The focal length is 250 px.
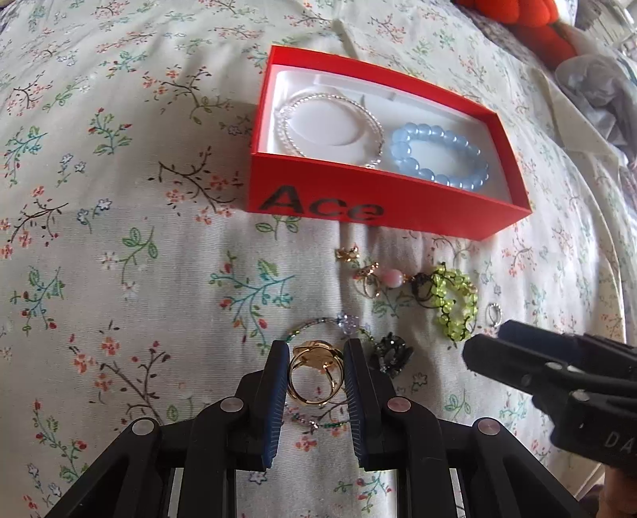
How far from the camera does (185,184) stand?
0.16 m

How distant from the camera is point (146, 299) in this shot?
5.29 inches

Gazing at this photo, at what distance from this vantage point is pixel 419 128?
0.549 ft

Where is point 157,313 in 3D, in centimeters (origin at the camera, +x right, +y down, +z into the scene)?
(-8.5, 2.4, 13.5)

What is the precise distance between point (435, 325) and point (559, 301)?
0.631 ft

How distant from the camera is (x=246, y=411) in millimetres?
76

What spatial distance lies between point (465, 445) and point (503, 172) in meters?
0.19

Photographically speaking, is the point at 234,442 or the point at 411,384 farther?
the point at 411,384

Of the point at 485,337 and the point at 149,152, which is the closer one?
the point at 485,337

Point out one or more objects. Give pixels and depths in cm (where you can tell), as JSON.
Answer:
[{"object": "thin beaded chain", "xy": [319, 324]}, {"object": "clear bead bracelet", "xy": [330, 128]}, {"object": "pink-bead ring", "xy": [394, 278]}, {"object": "red box", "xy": [399, 207], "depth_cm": 16.3}, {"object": "blue bead bracelet", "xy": [442, 155]}, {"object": "gold ring", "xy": [316, 371]}]

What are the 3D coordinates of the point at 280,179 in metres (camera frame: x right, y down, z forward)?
(-0.019, -0.043, 0.136)

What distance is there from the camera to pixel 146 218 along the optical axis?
142 millimetres

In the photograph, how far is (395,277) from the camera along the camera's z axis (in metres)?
0.18

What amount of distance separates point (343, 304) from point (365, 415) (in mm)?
96

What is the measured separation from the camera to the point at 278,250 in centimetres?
16.5

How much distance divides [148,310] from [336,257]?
112mm

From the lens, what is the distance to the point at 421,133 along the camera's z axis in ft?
0.55

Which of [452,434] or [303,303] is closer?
[452,434]
